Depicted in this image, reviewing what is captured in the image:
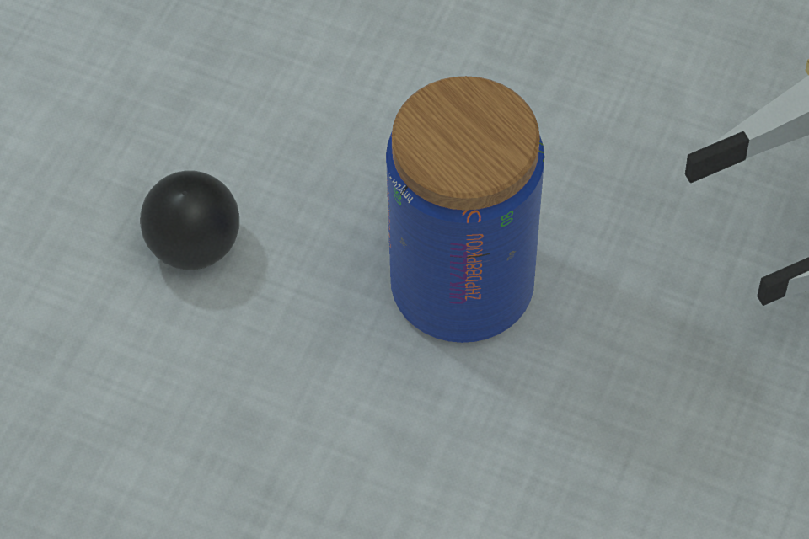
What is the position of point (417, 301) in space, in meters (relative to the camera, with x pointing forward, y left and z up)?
(1.136, -0.007, -0.018)

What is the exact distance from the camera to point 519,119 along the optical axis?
1056 mm

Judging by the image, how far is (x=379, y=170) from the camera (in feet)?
4.018

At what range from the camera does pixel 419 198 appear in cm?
105.2

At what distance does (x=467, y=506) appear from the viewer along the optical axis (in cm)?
111.3

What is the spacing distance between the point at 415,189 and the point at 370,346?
0.148 m

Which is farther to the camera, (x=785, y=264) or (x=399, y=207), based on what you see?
(x=785, y=264)

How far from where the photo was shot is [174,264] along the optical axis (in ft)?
3.819

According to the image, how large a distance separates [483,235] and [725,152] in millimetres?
133

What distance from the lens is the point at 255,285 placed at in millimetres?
1185

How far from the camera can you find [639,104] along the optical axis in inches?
49.08

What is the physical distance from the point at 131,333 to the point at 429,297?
0.177 metres

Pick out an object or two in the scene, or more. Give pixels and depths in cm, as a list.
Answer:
- jar (463, 207): 104.2 cm

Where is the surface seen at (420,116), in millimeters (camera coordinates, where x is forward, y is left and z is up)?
(1058, -8, 79)

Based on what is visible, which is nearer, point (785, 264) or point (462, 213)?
point (462, 213)

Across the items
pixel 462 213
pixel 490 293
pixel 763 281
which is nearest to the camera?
pixel 763 281

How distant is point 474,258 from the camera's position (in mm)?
1080

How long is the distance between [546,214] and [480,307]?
0.348 feet
